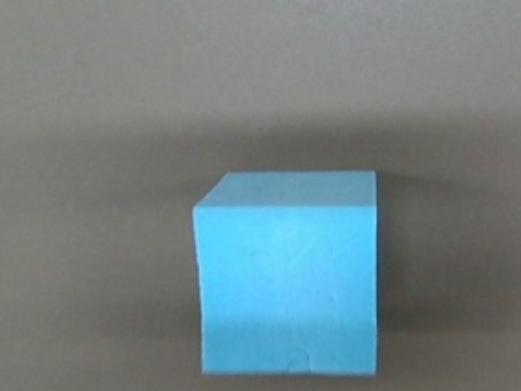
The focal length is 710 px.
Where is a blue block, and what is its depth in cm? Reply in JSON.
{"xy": [286, 242], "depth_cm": 23.4}
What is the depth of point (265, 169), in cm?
29.2
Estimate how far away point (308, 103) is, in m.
0.286
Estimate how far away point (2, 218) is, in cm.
30.0
